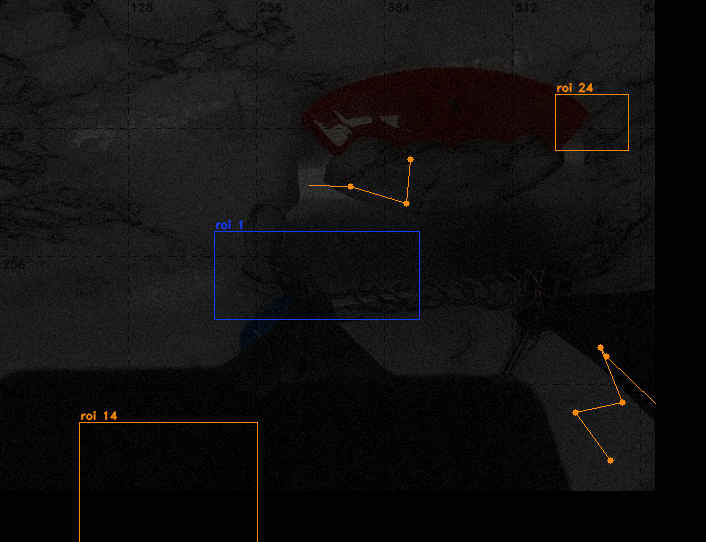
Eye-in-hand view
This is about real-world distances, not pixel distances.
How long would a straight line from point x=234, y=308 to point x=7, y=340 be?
0.095m
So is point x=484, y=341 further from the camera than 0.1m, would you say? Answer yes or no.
Yes
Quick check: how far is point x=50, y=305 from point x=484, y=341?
0.197m
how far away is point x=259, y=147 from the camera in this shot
0.157m
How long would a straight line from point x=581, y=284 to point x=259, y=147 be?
0.165m
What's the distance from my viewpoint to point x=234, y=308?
0.176m
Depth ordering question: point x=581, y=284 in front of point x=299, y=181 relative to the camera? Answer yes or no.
No
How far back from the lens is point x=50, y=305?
0.165m
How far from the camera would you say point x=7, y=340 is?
0.167m
